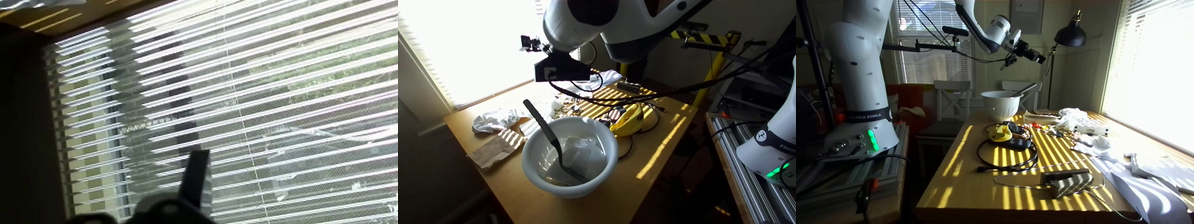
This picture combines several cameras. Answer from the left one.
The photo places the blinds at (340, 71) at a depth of six hundred seventy millimetres.
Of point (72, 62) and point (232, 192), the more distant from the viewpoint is point (72, 62).
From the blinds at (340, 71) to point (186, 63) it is two hundred seventy-eight millimetres.
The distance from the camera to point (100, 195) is eight hundred seventy-three millimetres.
